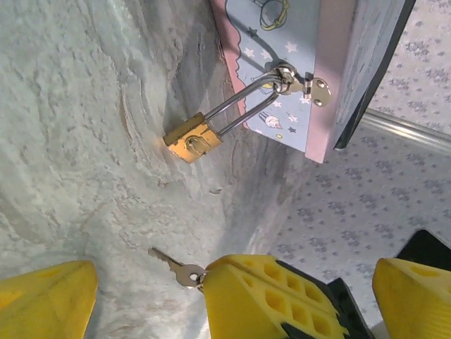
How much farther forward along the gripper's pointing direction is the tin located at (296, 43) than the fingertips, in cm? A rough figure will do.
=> 8 centimeters.
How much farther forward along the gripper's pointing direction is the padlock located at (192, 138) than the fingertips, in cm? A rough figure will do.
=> 7 centimeters.
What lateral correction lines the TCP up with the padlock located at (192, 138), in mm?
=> Left by 22 millimeters.
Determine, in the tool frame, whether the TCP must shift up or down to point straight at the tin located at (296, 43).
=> Up.
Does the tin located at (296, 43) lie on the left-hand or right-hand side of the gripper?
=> Right.
